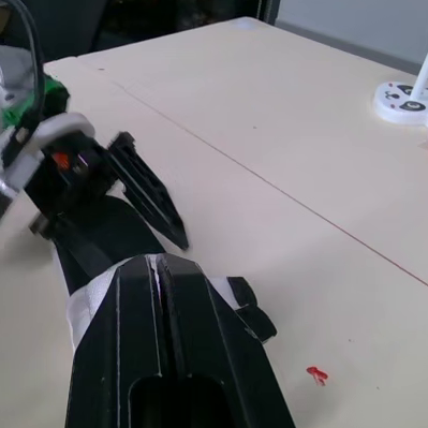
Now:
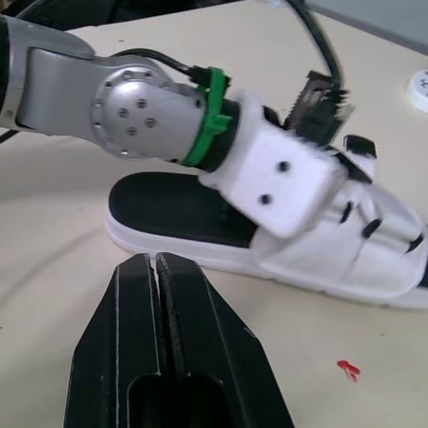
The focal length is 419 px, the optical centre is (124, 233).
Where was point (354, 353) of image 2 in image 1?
[324, 359]
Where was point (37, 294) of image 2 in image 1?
[22, 320]
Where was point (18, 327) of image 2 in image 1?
[5, 353]
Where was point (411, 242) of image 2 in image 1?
moved
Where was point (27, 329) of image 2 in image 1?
[13, 354]
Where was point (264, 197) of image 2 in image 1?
moved
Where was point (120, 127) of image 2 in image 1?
moved
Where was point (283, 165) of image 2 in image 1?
moved
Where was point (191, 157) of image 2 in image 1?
moved
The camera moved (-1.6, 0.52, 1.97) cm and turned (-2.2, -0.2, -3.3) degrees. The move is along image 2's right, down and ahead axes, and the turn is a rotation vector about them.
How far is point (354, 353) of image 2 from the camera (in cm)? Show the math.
In image 1: (324, 359)
Lens distortion: too large to triangulate
Depth ≈ 25.6 cm
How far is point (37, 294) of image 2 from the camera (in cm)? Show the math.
In image 1: (22, 320)
Lens distortion: small
With the camera's turn undone = (22, 320) rotated by (2.2, 0.2, 3.3) degrees = (20, 297)
Disparity in x = 20 - 37 = -17 px
Pixels from centre = 20 - 124 = -104 px
Depth = (focal length × move right - pixels from centre × move ahead) / disparity = (419 × (-1.6) - (-104) × 1.97) / (-17) = (-670.4 - (-204.88)) / (-17) = -465.52 / (-17) = 27.4 cm
